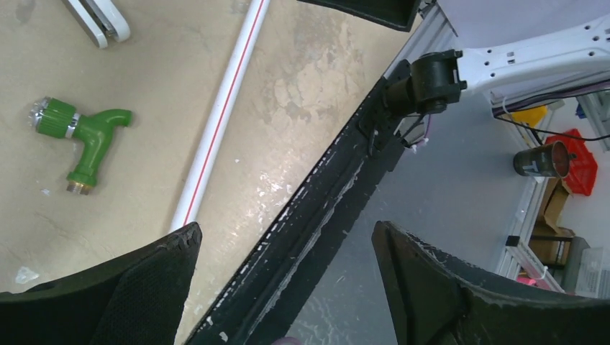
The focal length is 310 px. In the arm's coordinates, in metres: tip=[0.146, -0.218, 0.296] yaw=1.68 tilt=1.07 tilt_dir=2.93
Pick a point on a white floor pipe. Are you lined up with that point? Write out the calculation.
White floor pipe: at (189, 203)
Where the gripper would land, going straight down: (190, 224)
Error right in the picture ≈ -0.007 m
Error up in the picture ≈ 0.025 m
Picture right, in the arm's axes = (cos(yaw), sin(yaw)) = (cos(1.68), sin(1.68)) = (-0.109, 0.994)
Picture up, in the arm's axes = (-sin(yaw), cos(yaw)) = (-0.994, -0.109)
Move = error right · picture right + error up · picture up = -0.007 · (-0.109, 0.994) + 0.025 · (-0.994, -0.109) = (-0.024, -0.010) m
Goal = tip + move = (0.146, -0.218) + (-0.024, -0.010) = (0.122, -0.228) m
Distance to move = √((-0.024)² + (-0.010)²) = 0.026 m
Lined up (within 0.02 m)? 0.026 ≥ 0.02, so no
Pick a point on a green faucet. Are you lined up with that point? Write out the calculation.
Green faucet: at (57, 122)
Where the gripper would land, going straight down: (190, 224)
Error right in the picture ≈ -0.138 m
Error up in the picture ≈ 0.099 m
Picture right, in the arm's axes = (cos(yaw), sin(yaw)) = (cos(1.68), sin(1.68)) = (-0.109, 0.994)
Picture up, in the arm's axes = (-sin(yaw), cos(yaw)) = (-0.994, -0.109)
Move = error right · picture right + error up · picture up = -0.138 · (-0.109, 0.994) + 0.099 · (-0.994, -0.109) = (-0.083, -0.148) m
Goal = tip + move = (0.146, -0.218) + (-0.083, -0.148) = (0.063, -0.366) m
Distance to move = √((-0.083)² + (-0.148)²) = 0.170 m
Lined up (within 0.02 m)? 0.170 ≥ 0.02, so no
